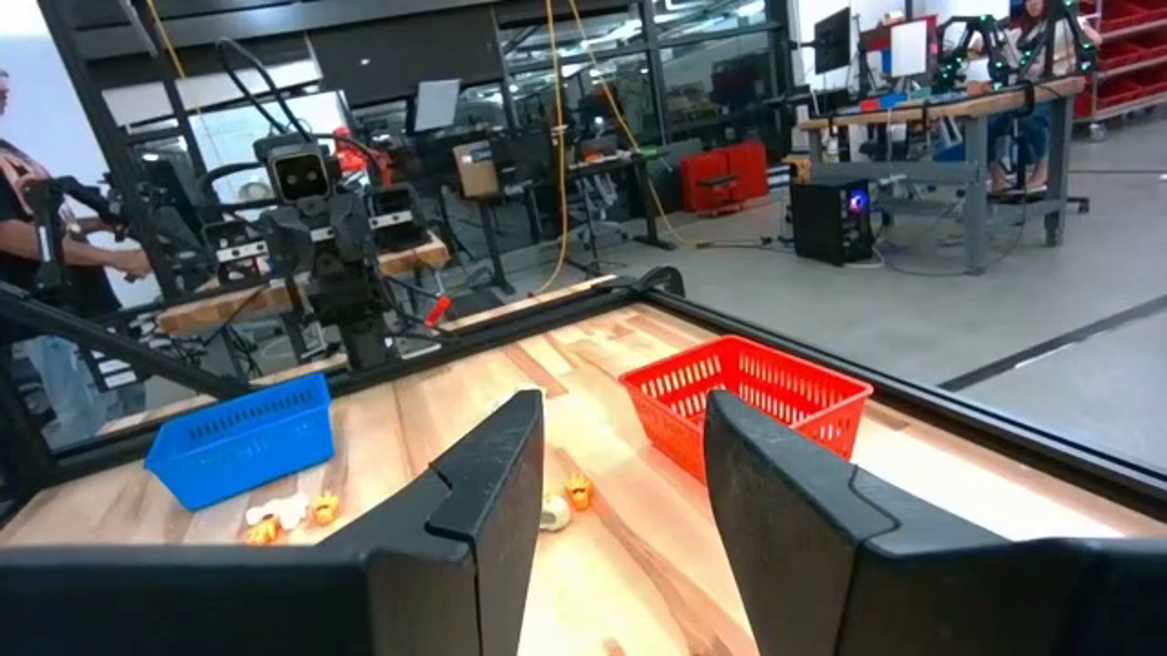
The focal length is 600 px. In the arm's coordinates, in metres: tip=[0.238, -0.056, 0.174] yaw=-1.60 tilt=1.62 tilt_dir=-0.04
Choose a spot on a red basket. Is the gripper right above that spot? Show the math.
Red basket: pixel (715, 363)
Spot straight below the gripper: below the picture
Gap right in the picture ≈ 0.075 m
Gap up in the picture ≈ 0.363 m
Picture right, in the arm's axes = (cos(yaw), sin(yaw)) = (cos(-1.60), sin(-1.60)) = (-0.029, -1.000)
Picture up, in the arm's axes = (-sin(yaw), cos(yaw)) = (1.000, -0.029)
Move = gap right × picture right + gap up × picture up = 0.075 × (-0.029, -1.000) + 0.363 × (1.000, -0.029) = (0.361, -0.086) m
New position = tip + move = (0.238, -0.056) + (0.361, -0.086) = (0.599, -0.142) m
Length of the move = √(0.361² + (-0.086)²) = 0.371 m
Lined up (within 0.02 m)? 0.371 ≥ 0.02, so no
